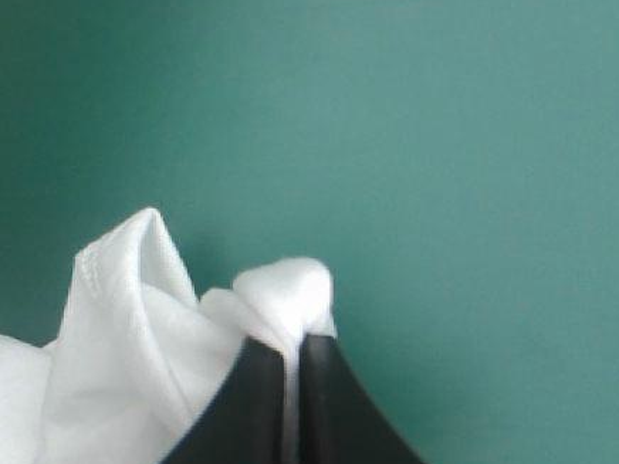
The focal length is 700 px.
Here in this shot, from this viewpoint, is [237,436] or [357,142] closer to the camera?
[237,436]

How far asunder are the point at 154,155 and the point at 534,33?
4.77 inches

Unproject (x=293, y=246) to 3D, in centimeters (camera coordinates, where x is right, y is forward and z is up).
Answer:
(-0.5, 20.8, -0.4)

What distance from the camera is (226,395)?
0.096 m

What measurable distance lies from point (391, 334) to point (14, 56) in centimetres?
14.2

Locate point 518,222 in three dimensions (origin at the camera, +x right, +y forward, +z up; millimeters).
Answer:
(61, 208, 3)

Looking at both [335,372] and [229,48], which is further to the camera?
[229,48]

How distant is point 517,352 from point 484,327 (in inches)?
0.44

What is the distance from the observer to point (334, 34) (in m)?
0.214

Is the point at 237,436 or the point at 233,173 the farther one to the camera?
the point at 233,173

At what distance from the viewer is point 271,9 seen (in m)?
0.215

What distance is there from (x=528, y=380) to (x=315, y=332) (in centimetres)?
10.3

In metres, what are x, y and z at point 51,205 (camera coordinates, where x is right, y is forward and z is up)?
(-0.078, 0.209, 0.008)

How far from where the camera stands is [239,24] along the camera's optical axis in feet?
0.704

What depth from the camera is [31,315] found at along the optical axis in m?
0.205

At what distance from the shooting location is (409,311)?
0.675 feet

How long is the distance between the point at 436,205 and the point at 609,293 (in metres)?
0.054

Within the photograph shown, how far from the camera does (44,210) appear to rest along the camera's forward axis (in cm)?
20.8

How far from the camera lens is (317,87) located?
21.3cm

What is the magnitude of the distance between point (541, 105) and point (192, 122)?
0.105 m

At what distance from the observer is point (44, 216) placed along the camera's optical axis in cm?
20.8
